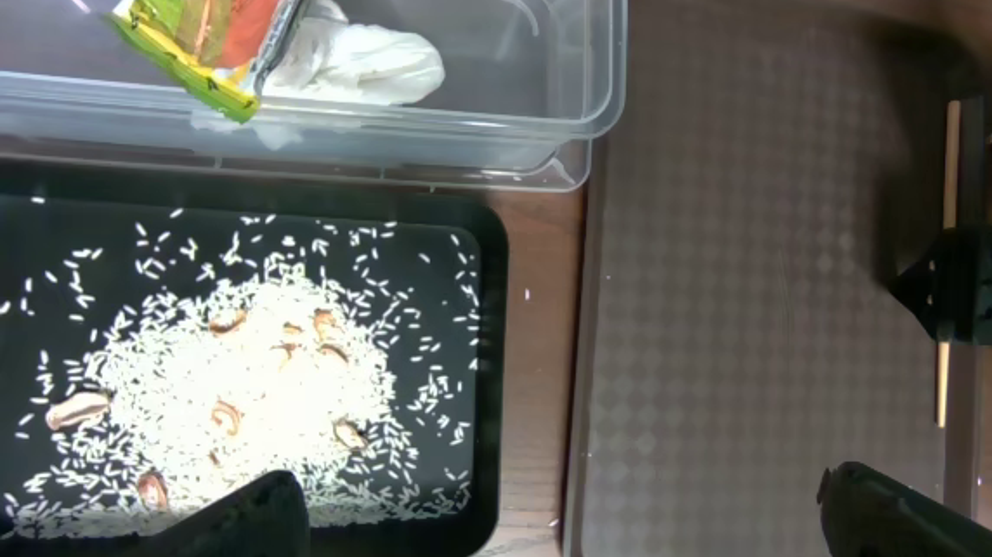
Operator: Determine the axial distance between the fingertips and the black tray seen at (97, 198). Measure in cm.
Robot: 20.5 centimetres
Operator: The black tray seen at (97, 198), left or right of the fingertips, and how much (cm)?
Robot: 23.4 centimetres to the left
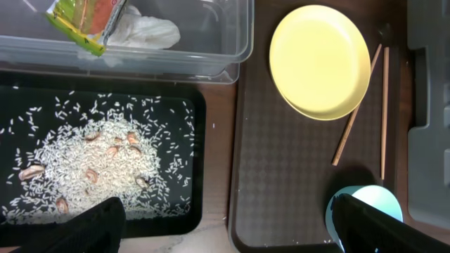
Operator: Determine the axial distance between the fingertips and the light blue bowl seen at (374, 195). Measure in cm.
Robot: 21.5 centimetres
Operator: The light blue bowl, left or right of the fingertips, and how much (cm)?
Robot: 24.4 centimetres to the right
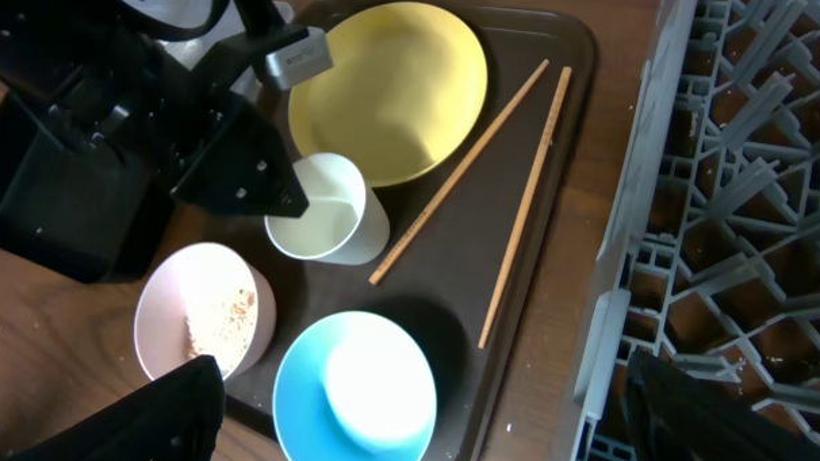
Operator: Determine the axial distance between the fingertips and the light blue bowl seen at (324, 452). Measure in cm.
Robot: 14.7 centimetres
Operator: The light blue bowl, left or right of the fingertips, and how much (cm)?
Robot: 6.5 centimetres to the left
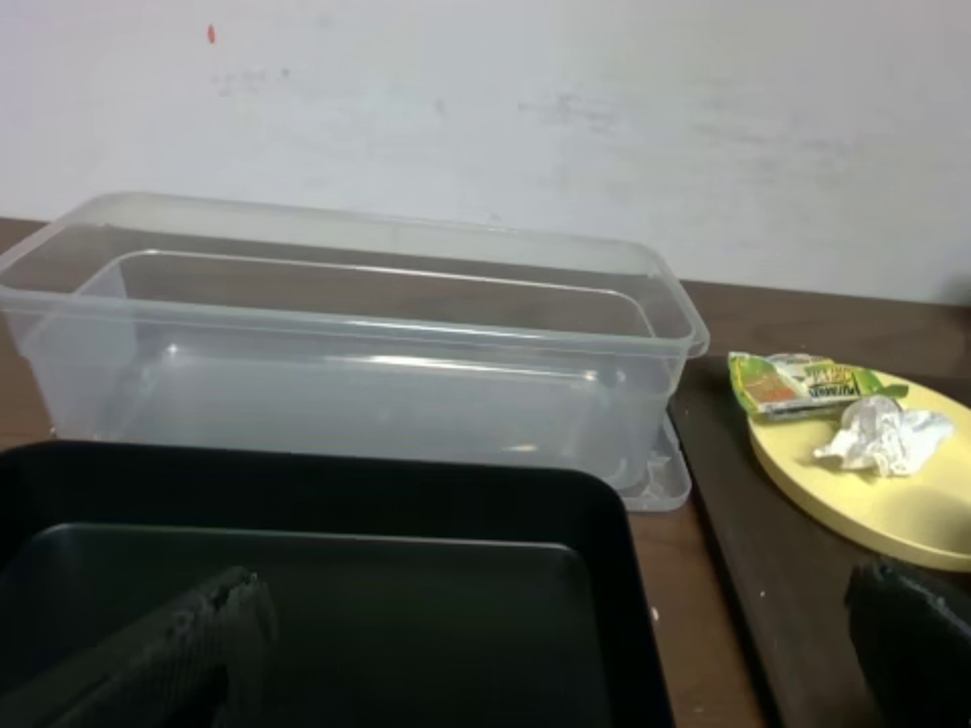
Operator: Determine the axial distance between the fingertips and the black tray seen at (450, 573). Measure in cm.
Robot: 15.8 centimetres
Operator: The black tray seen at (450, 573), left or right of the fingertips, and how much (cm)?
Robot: 4.8 centimetres to the left
